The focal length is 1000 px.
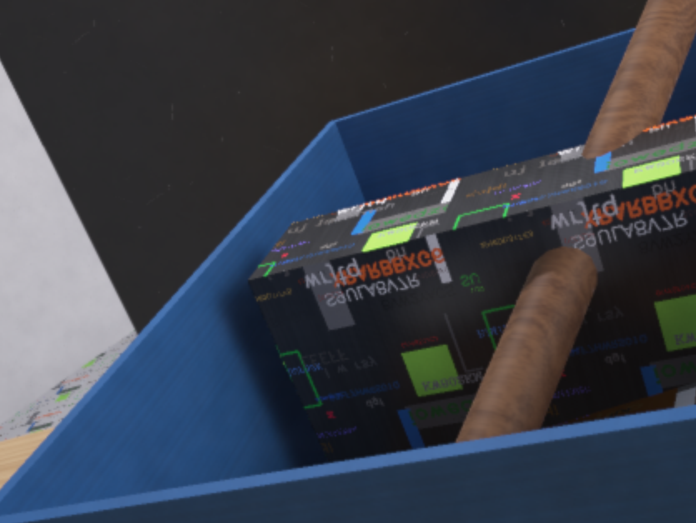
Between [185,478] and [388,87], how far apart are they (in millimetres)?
660

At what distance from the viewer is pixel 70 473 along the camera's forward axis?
318 mm

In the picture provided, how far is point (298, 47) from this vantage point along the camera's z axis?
3.199 ft

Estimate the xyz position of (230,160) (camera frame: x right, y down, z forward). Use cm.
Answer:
(-12.0, -10.3, 103.1)

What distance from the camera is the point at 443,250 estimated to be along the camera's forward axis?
0.382 m

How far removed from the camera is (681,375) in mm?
379

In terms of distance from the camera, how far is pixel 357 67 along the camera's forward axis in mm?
974

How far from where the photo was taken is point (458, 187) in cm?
42.1

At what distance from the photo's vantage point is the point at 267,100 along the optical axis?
100.0cm

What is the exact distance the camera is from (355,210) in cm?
44.4

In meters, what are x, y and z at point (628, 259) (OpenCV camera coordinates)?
(0.102, -0.001, 0.364)

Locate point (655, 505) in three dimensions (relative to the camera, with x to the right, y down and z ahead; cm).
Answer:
(6.7, 5.3, 21.5)

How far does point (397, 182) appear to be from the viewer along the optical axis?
608 millimetres
